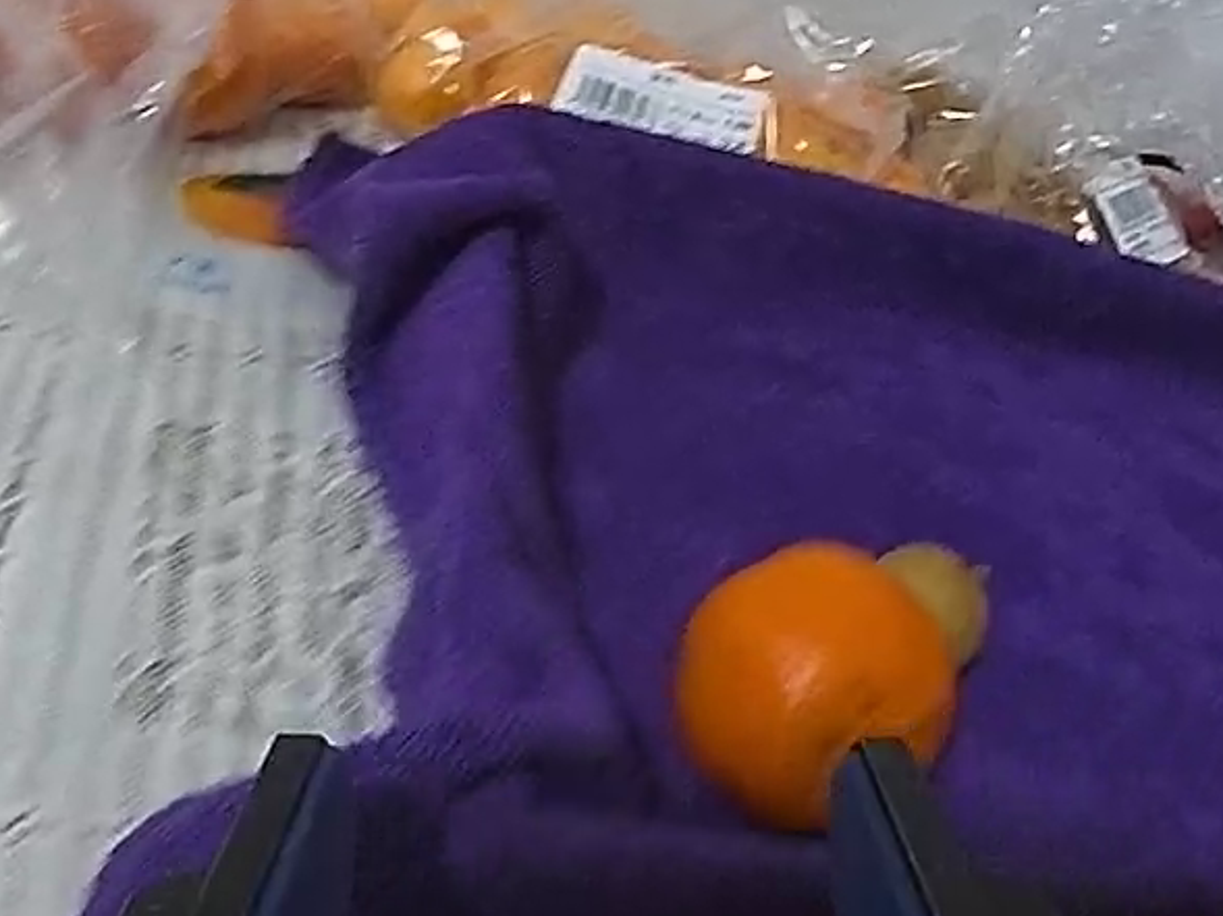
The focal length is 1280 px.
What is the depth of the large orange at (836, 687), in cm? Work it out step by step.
Real size ≈ 4.2 cm
Endpoints: (675, 684), (958, 690)
Apparent size = sqrt((958 - 675)^2 + (690 - 684)^2) = 283 px
Depth = focal length * real size / apparent size = 1280 * 4.2 / 283 = 19.0 cm
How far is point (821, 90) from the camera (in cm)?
35.7
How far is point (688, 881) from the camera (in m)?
0.143
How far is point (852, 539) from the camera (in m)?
0.253
